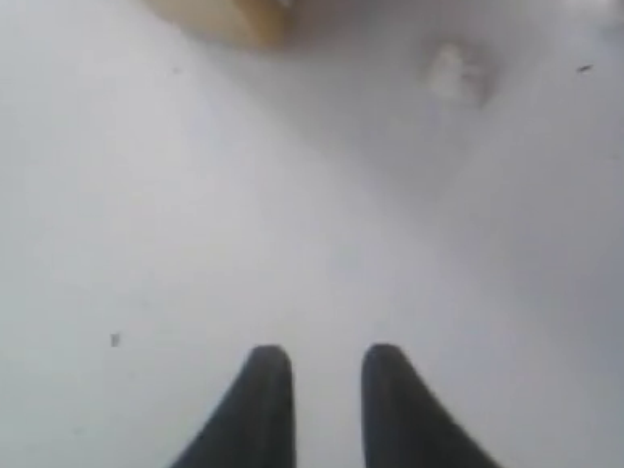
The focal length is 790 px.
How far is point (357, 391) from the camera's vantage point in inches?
9.64

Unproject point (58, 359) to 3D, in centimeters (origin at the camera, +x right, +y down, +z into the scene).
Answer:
(-8.4, 4.2, 26.7)

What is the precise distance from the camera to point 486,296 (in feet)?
0.802

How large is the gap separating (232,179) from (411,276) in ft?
0.230

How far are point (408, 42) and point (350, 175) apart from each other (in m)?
0.052

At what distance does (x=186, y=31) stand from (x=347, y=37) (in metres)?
0.060

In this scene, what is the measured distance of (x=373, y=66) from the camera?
27.3 centimetres

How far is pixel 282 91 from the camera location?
27.7 centimetres

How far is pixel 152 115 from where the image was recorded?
0.933 ft

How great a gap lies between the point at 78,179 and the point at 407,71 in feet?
0.401

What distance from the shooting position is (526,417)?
0.233 m

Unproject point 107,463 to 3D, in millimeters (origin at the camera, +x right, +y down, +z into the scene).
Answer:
(-65, 73, 255)

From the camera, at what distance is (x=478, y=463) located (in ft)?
0.281

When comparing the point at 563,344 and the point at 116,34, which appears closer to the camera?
the point at 563,344

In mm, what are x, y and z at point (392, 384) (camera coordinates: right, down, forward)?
(11, 21, 110)

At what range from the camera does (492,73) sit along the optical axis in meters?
0.264

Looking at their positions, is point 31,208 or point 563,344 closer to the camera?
point 563,344

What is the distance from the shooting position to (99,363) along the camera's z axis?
0.264 metres

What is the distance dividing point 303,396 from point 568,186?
0.345ft

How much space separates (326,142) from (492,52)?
0.063 metres
